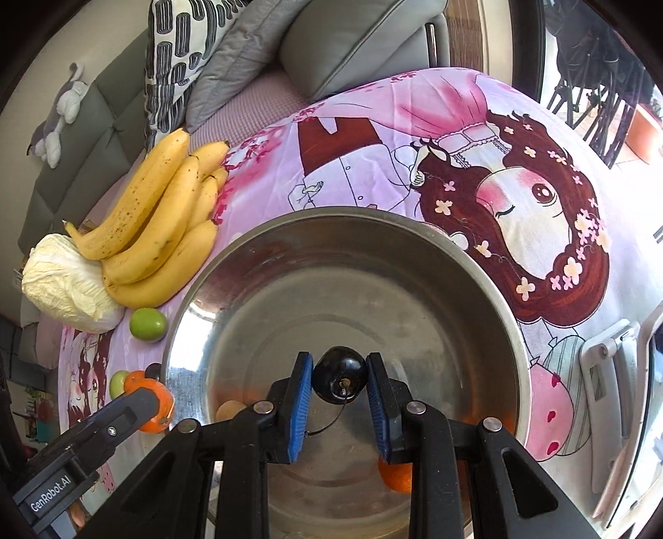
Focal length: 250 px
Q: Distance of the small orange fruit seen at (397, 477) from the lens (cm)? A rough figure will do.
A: The camera is 10 cm from the small orange fruit seen at (397, 477).
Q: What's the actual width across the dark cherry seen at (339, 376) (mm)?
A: Maybe 25 mm.
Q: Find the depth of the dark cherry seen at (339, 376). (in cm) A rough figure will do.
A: Maybe 11 cm.
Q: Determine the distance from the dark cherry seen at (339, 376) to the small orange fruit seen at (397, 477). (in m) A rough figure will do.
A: approx 0.06 m
